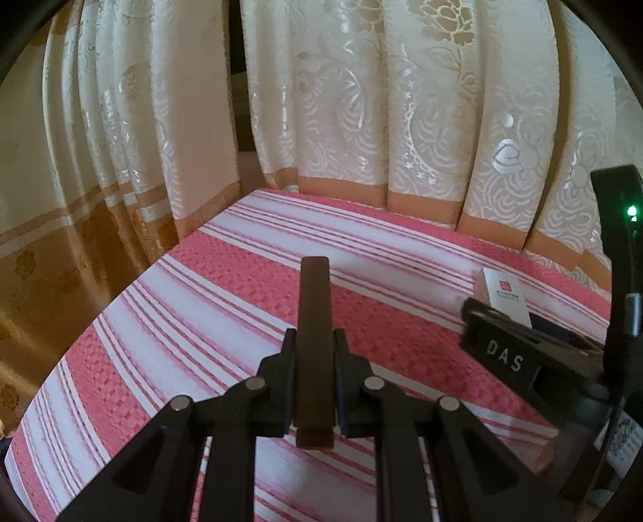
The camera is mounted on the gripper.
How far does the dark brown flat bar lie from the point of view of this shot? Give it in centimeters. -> 11.6 cm
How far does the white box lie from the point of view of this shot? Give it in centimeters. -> 15.4 cm
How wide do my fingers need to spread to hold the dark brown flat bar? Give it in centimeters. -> 1.6 cm
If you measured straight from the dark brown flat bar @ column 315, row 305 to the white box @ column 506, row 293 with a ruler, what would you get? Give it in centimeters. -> 15.9 cm
